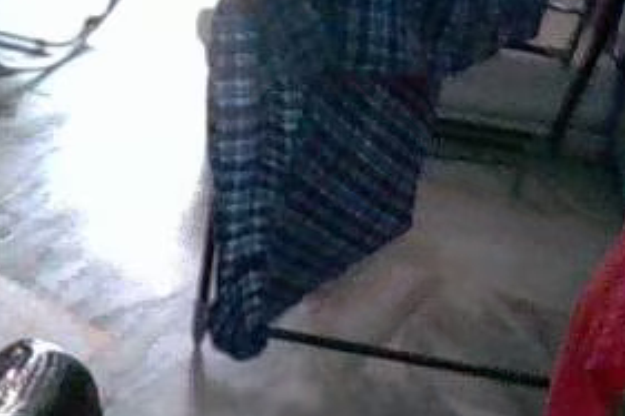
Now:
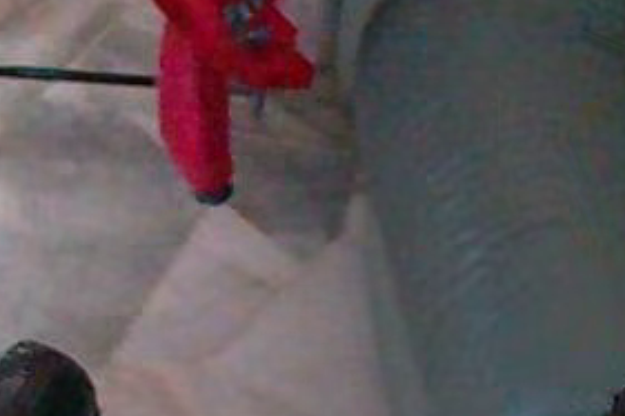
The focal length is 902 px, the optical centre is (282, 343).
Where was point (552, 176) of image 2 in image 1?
out of view
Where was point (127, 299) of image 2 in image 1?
out of view
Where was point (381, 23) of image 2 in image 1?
out of view
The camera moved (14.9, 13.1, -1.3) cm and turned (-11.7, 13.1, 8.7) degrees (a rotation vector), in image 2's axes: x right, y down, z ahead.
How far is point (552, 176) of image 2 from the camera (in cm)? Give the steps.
Match in image 1: out of view, so can't triangulate
Estimated depth ≈ 62.4 cm
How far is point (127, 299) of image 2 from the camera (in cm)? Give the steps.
Match in image 1: out of view, so can't triangulate
Estimated depth ≈ 105.6 cm
